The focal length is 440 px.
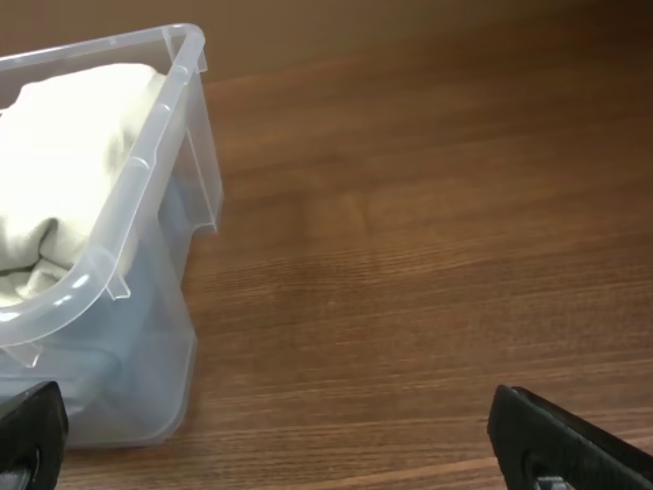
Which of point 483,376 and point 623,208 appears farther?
point 623,208

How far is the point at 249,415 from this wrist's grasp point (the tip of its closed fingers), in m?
0.164

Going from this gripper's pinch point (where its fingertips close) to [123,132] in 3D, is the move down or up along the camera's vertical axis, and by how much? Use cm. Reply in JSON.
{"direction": "up", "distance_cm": 9.5}

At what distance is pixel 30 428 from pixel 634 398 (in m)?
0.264

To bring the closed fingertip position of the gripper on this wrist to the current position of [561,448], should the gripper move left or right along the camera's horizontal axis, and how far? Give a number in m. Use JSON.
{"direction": "right", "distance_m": 0.047}

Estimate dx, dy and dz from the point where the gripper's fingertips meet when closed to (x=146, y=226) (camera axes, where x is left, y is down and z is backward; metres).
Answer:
(0.069, -0.042, -0.088)

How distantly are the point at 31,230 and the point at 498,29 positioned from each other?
1.937ft

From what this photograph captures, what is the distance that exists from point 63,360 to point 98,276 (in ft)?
0.158

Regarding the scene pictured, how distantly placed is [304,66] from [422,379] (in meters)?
0.446

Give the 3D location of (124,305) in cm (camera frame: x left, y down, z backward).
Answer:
(8.7, 2.6, -18.4)

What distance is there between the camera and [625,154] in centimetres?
37.2

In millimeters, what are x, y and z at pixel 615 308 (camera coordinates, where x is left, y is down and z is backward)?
(-168, 37, -272)

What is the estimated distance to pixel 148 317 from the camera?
8.13 inches

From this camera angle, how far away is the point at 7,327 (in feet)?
0.433

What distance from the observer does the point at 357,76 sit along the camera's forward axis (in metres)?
0.530

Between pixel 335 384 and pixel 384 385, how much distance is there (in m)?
0.027

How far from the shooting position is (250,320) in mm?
290

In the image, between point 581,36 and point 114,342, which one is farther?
point 581,36

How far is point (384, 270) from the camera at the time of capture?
1.019ft

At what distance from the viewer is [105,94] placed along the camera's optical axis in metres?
0.251

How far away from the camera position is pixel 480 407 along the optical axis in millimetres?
237

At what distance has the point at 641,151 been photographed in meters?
0.373

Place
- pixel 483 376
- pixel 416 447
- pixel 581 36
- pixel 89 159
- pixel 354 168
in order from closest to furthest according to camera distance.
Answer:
1. pixel 89 159
2. pixel 416 447
3. pixel 483 376
4. pixel 354 168
5. pixel 581 36

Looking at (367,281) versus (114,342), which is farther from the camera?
(367,281)

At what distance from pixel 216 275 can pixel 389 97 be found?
28.6 cm

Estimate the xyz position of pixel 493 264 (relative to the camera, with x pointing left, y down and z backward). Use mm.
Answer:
(-110, 13, -304)

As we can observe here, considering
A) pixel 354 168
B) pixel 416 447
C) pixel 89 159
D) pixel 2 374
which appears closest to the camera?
pixel 2 374
